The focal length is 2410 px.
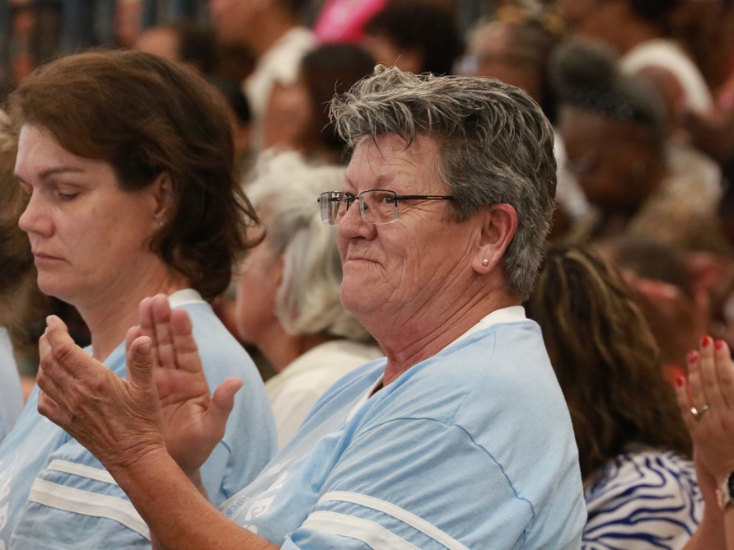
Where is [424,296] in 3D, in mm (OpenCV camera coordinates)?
(104, 39, 4351)

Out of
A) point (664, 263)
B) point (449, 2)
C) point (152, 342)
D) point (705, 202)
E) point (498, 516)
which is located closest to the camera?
point (498, 516)

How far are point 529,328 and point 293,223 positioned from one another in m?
2.92

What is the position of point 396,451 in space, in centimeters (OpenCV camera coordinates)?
(5, 29, 390)

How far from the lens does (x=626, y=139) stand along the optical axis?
11242mm

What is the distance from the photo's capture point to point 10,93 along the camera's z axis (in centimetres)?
573

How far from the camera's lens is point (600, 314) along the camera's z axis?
6316 millimetres

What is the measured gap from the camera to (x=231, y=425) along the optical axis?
5.14 m

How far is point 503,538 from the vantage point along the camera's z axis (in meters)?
3.81

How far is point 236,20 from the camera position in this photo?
46.5 ft

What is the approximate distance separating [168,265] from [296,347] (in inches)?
79.8

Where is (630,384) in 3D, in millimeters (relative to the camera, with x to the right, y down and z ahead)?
(693, 289, 6339)

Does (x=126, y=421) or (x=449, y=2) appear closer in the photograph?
(x=126, y=421)

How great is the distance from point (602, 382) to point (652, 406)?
17cm

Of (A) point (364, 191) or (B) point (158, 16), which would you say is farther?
(B) point (158, 16)

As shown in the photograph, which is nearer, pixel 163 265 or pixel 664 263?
pixel 163 265

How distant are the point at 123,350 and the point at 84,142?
45 cm

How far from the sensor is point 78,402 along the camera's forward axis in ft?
13.5

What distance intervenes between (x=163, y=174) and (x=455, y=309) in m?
1.16

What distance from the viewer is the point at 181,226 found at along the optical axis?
5.39 m

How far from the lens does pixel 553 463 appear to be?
394 cm

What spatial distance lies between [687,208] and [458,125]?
689 centimetres

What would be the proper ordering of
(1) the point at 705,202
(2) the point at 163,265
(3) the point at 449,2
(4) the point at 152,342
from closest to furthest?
(4) the point at 152,342
(2) the point at 163,265
(1) the point at 705,202
(3) the point at 449,2
